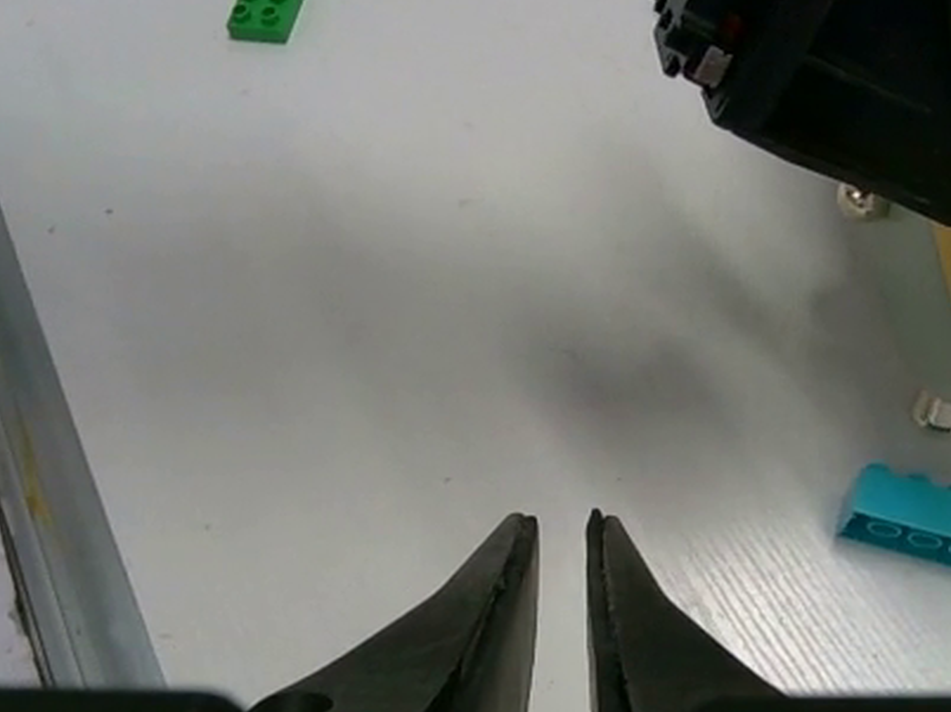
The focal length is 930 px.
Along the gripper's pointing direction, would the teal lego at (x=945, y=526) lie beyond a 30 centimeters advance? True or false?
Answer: False
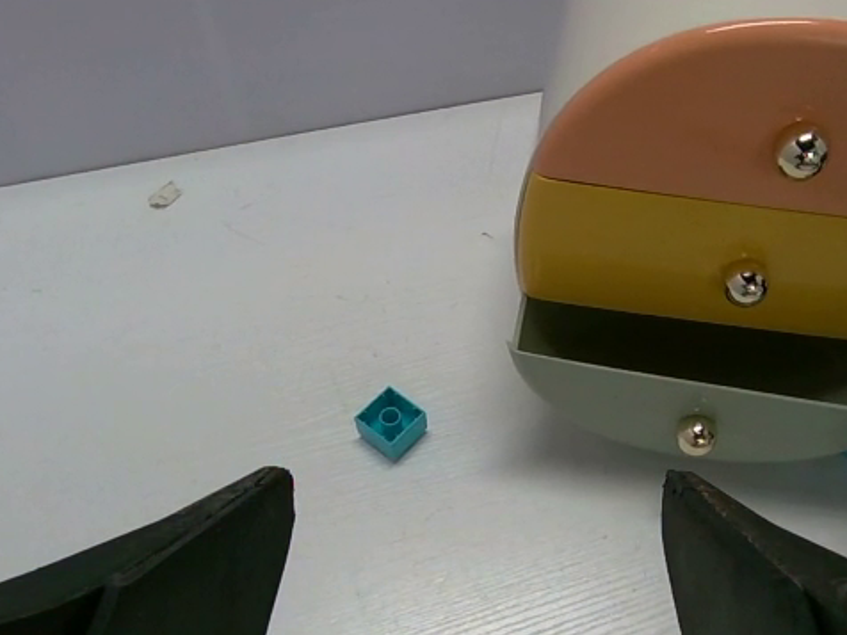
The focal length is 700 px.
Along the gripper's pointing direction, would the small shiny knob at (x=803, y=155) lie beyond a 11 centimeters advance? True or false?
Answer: True
